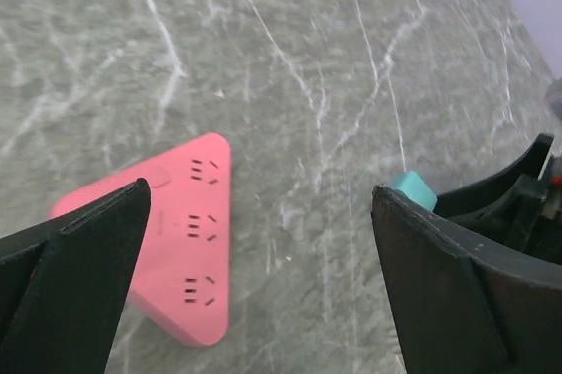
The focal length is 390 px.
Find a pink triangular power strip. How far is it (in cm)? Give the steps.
Position in the image: (180, 287)
Edges: (133, 166), (211, 344)
Span in the image = √((211 - 133)² + (344 - 166)²) = 194 px
Physical span ≈ 12.6 cm
Depth = focal length · physical span / span in the image = 390 · 12.6 / 194 = 25.3 cm
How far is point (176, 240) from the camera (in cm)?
25.7
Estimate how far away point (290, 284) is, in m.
0.317
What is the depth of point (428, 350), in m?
0.094
